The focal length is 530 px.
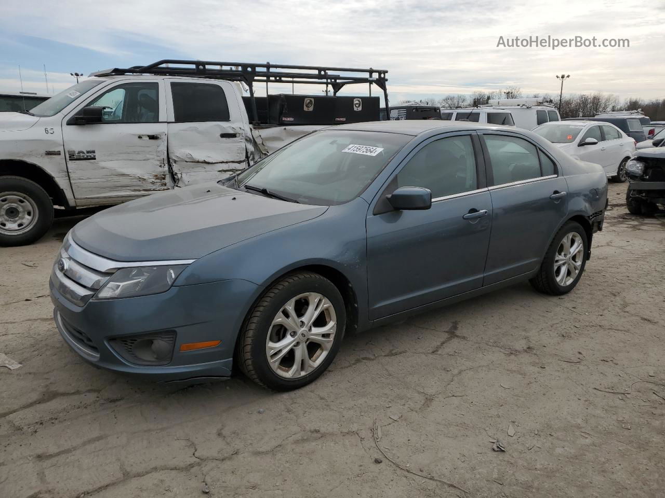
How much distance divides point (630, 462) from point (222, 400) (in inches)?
86.2

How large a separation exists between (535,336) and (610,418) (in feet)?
3.67

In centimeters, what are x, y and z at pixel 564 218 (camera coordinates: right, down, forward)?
(201, -27, 463)

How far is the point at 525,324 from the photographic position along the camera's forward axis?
4348 millimetres

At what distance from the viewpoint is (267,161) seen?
4.47 metres

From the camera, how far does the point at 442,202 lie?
12.4 feet

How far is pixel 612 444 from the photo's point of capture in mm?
2807

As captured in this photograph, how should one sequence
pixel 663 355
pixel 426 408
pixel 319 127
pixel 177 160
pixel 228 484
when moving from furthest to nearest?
1. pixel 319 127
2. pixel 177 160
3. pixel 663 355
4. pixel 426 408
5. pixel 228 484

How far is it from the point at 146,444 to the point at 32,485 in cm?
51

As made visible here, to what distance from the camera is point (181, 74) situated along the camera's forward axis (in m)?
8.58

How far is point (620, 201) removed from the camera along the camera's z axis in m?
10.7

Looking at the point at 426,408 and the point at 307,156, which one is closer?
the point at 426,408

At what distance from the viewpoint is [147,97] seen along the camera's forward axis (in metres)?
6.86

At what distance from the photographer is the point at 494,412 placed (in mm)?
3078

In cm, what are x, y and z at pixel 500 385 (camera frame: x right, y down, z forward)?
(106, 86, 338)

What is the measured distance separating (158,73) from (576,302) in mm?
6589

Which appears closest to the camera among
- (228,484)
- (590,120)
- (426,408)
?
(228,484)

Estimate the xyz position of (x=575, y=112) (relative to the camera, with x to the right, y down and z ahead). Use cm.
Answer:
(2707, -1520, 5962)

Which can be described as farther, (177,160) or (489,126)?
(177,160)

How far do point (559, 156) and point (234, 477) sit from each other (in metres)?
3.87

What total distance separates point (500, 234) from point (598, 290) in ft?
5.68

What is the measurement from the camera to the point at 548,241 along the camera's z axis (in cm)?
456

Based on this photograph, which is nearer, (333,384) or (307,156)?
(333,384)
